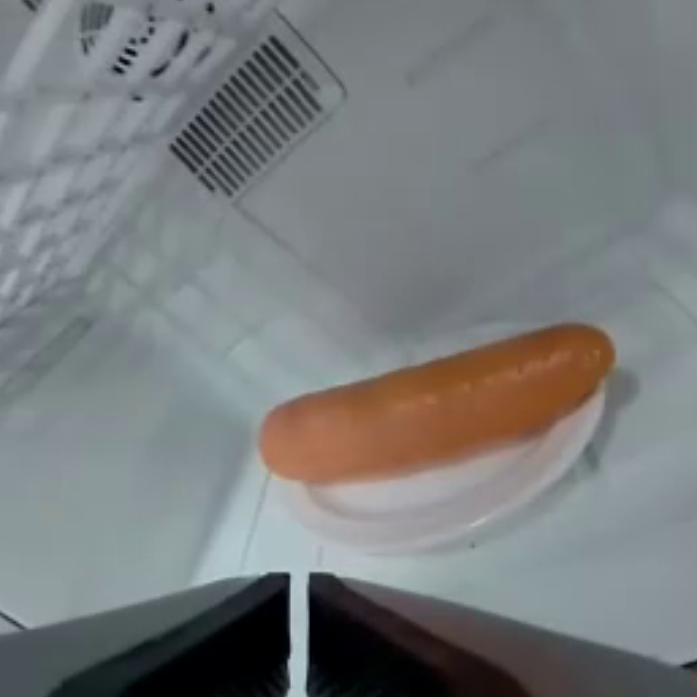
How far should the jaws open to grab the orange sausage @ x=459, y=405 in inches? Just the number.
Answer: 1.6
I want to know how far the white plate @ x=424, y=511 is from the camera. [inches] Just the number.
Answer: 6.1
